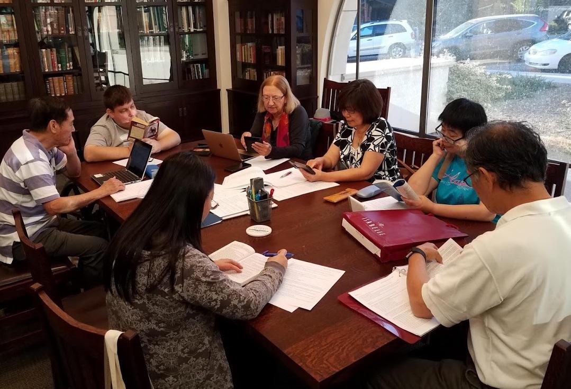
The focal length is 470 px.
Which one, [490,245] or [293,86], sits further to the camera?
[293,86]

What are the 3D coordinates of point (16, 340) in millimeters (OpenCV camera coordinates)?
(-1132, 614, 1975)

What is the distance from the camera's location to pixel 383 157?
238 centimetres

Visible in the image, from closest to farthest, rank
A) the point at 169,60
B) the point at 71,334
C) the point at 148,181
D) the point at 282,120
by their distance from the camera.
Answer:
the point at 71,334, the point at 148,181, the point at 282,120, the point at 169,60

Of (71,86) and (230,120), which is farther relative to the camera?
(230,120)

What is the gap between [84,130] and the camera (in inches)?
179

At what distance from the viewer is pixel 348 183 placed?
7.57ft

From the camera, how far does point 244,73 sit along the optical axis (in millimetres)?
5219

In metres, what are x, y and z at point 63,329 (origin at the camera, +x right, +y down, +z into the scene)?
(-0.48, 0.29, 1.03)

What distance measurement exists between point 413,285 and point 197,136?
14.5 ft

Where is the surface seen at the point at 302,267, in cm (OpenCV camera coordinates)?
(6, 23, 149)

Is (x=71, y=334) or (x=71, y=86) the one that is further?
(x=71, y=86)

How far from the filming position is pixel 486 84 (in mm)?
3750

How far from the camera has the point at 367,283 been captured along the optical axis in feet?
4.58

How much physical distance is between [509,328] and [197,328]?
0.78 meters

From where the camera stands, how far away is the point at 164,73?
16.4 feet

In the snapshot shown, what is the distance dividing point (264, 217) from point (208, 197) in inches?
24.0

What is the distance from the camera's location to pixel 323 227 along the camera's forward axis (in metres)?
1.79

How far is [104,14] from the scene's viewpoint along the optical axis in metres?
4.50

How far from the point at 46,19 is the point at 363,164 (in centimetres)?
346

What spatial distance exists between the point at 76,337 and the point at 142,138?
196 centimetres

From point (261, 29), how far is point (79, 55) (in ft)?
5.85

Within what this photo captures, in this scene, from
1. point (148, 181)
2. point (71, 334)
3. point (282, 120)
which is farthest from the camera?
point (282, 120)
